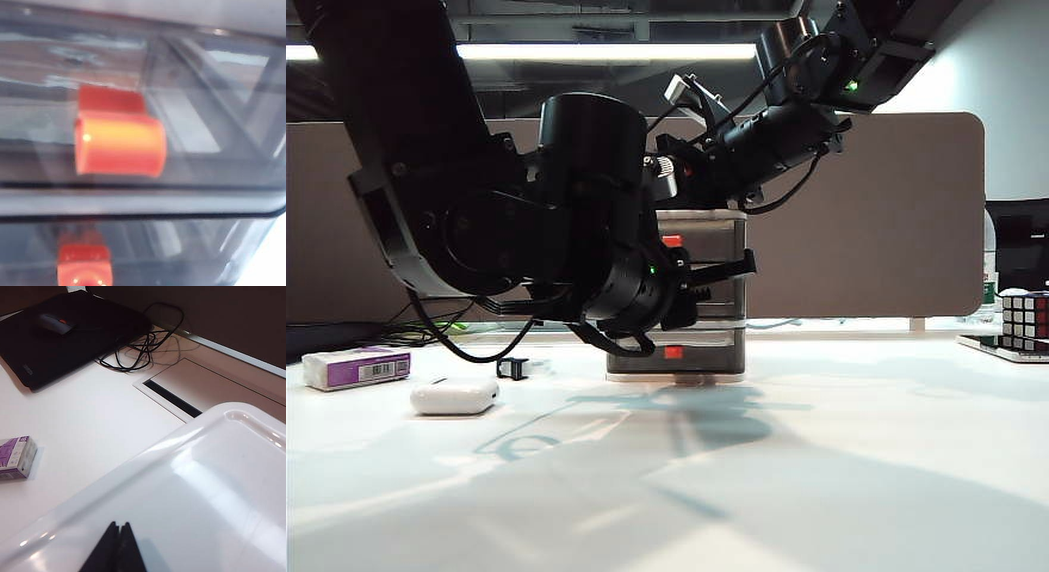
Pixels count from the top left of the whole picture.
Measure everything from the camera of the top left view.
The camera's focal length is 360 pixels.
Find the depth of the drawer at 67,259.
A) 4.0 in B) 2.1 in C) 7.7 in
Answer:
A) 4.0 in
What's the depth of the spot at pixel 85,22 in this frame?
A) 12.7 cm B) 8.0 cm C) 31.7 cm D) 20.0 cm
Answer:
B) 8.0 cm
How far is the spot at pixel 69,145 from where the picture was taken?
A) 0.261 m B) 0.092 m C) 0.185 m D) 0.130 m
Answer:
B) 0.092 m
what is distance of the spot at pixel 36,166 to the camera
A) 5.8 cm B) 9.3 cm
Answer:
B) 9.3 cm
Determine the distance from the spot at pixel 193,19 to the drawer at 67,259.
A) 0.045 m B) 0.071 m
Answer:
B) 0.071 m
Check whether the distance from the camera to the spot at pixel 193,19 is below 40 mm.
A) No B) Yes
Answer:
A) No
